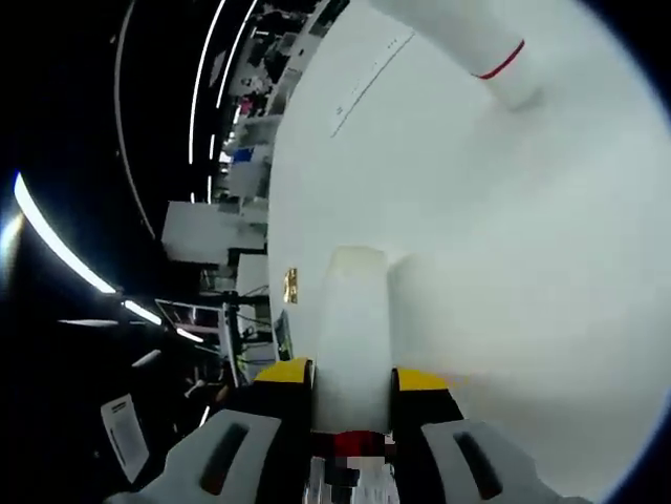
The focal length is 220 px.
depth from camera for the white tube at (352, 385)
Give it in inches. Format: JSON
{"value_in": 3.4}
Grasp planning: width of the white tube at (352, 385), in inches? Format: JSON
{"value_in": 1.4}
